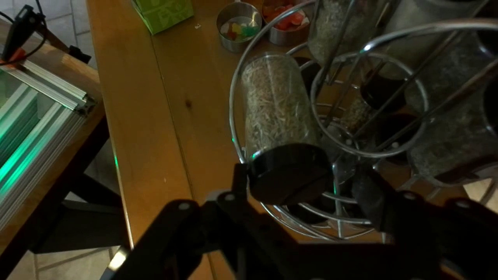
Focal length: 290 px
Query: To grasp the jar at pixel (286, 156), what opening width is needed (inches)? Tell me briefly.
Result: The width across the jar at pixel (286, 156) works out to 1.6 in.
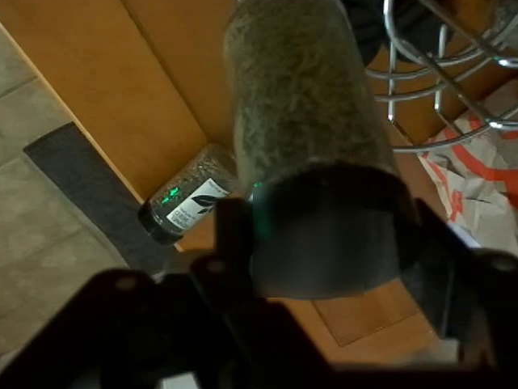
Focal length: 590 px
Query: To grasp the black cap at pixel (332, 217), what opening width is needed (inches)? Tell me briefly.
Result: The width across the black cap at pixel (332, 217) works out to 1.6 in.
